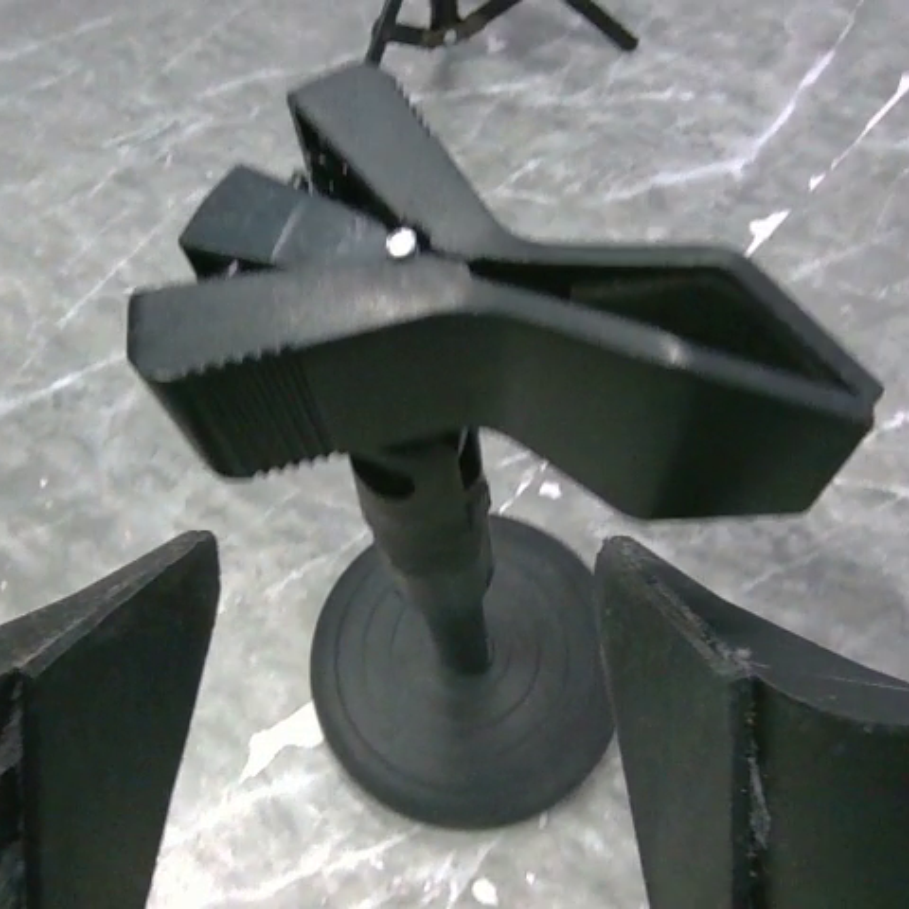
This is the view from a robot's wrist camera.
What distance along the pointing axis separates the jaws from the stand at <432, 38> (cm)? A rough figure will do. 34
For this frame, decide whether the end effector is aligned with the stand at <432, 38> to within 3 cm. Write 1 for yes and 0 for no. 0
